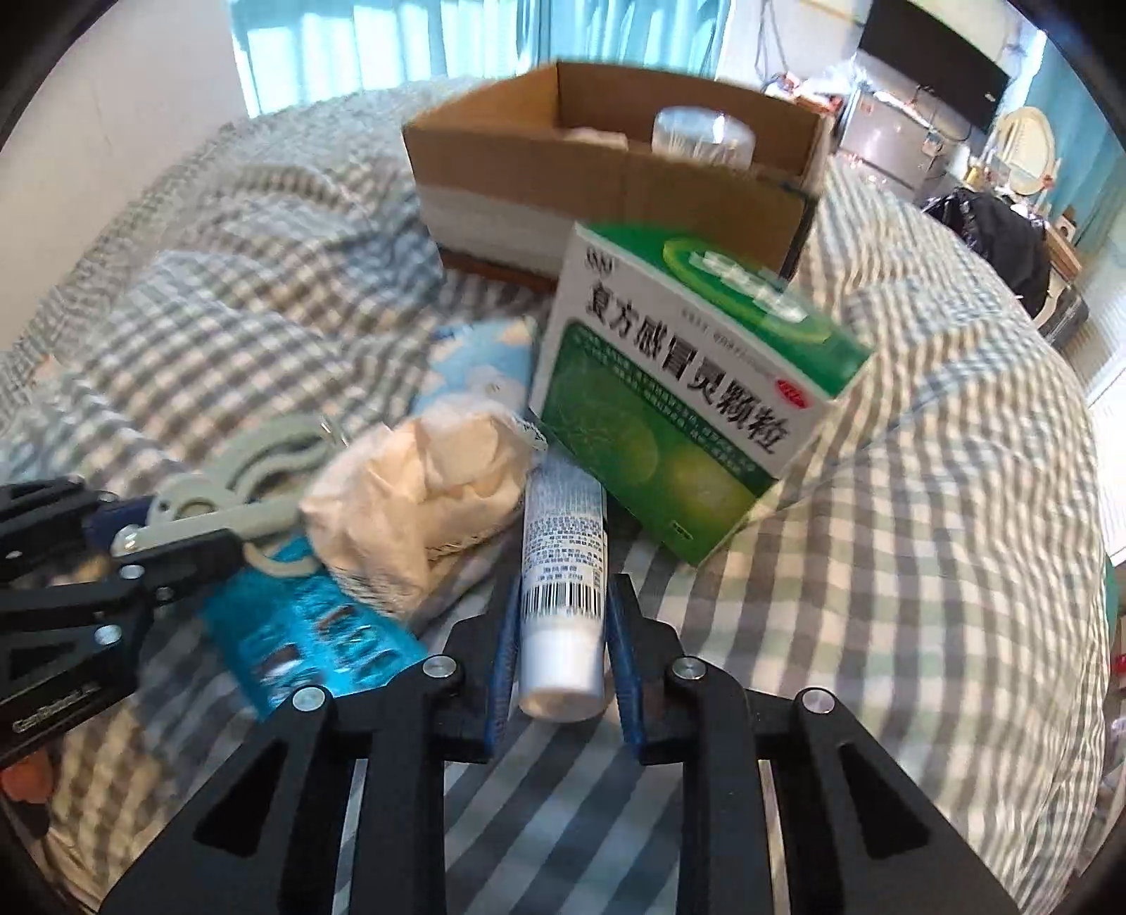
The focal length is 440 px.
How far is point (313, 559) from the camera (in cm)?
15.4
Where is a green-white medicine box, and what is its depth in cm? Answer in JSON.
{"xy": [696, 393], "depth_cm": 10.7}
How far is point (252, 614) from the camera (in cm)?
13.5
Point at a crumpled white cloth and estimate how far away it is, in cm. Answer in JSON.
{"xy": [421, 493], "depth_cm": 15.0}
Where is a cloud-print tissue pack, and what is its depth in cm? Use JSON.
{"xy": [478, 359], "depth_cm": 19.0}
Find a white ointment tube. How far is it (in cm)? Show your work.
Position in the image: (563, 584)
Edge pixels: (521, 585), (606, 586)
Apparent size = sqrt((606 - 521)^2 + (586 - 585)^2) = 85 px
Physical size: about 2.2 cm
Depth = focal length * physical size / apparent size = 440 * 2.2 / 85 = 11.4 cm
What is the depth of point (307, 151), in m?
0.28
